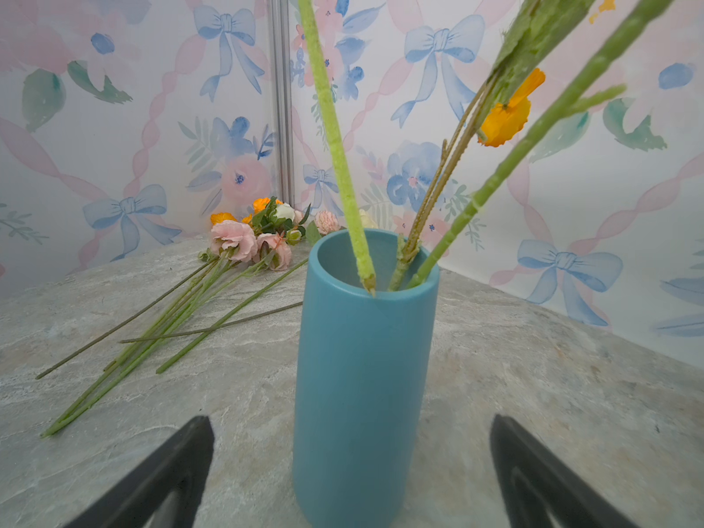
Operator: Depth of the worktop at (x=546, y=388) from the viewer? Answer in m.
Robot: 0.368 meters
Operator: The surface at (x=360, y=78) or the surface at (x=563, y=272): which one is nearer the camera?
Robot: the surface at (x=563, y=272)
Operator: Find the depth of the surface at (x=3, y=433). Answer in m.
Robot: 0.283 meters
